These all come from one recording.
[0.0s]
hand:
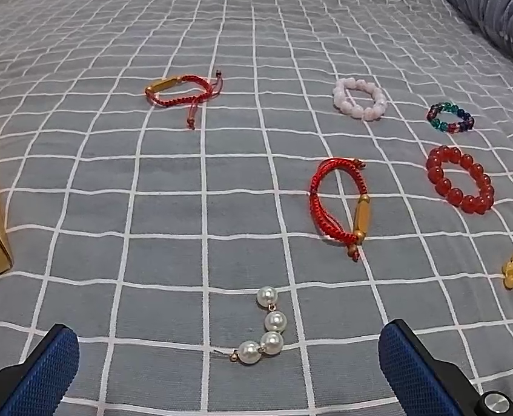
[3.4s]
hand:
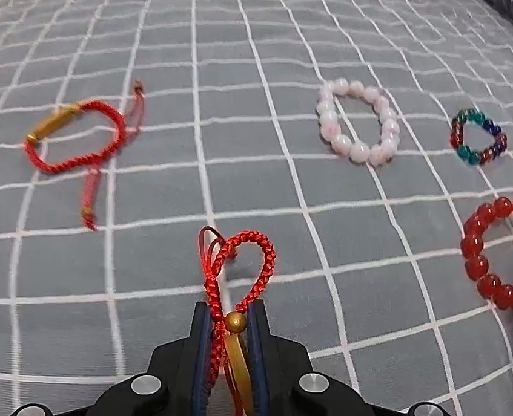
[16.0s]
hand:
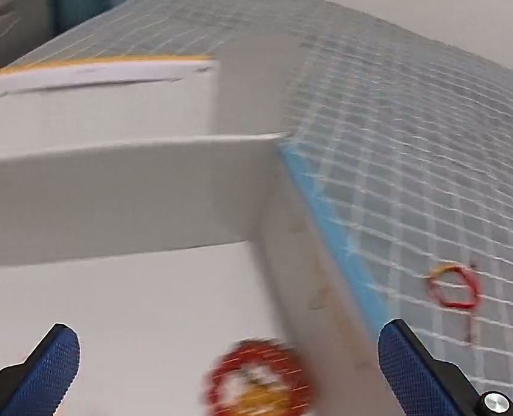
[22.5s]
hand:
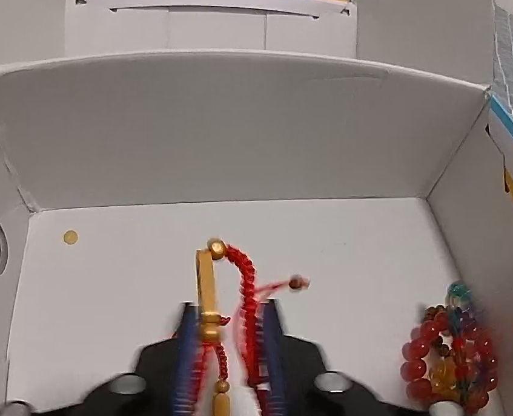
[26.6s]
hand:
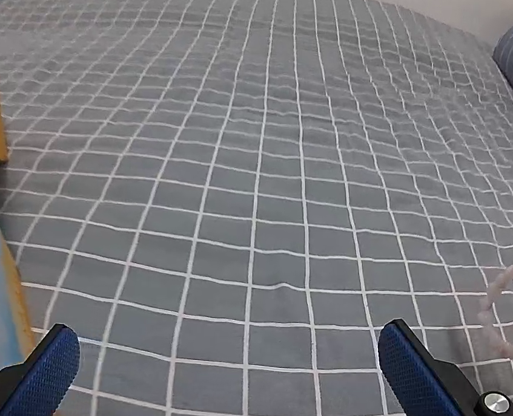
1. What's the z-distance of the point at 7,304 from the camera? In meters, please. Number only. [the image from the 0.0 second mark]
0.179
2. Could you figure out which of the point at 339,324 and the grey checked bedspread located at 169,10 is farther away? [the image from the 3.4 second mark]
grey checked bedspread located at 169,10
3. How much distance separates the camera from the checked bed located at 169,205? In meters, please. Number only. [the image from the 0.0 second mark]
0.244
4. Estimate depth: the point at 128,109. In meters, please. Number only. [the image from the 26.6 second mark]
0.473
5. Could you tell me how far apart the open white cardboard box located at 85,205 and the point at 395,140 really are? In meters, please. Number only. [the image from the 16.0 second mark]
0.498
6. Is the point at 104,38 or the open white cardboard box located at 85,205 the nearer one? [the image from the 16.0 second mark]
open white cardboard box located at 85,205
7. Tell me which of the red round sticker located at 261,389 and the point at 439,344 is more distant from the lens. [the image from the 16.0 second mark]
point at 439,344
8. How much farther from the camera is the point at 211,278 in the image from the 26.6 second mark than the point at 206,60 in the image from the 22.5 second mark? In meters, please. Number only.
0.111
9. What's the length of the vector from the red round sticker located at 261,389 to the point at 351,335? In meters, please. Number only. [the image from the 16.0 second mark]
0.089
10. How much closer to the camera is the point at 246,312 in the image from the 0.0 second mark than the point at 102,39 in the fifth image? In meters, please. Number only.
0.457
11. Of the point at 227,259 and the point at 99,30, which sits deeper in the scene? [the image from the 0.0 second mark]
point at 99,30
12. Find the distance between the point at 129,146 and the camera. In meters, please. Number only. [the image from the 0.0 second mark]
0.281
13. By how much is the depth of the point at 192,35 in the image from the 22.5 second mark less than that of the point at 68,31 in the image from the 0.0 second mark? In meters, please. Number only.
0.142
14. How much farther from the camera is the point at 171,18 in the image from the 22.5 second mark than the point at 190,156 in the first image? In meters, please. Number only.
0.091
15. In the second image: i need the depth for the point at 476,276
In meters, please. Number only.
0.183
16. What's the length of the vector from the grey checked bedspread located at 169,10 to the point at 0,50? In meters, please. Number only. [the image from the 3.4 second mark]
0.176
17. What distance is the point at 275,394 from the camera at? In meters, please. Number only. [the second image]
0.072
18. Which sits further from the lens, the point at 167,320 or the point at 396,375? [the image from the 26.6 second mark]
point at 167,320
